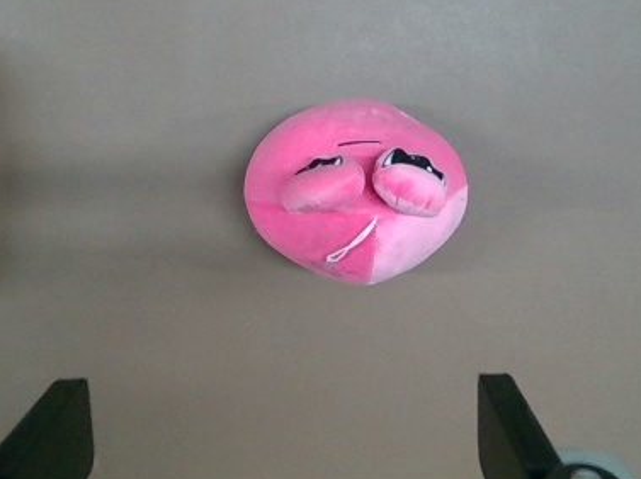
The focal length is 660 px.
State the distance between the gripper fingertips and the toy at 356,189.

29.3 centimeters

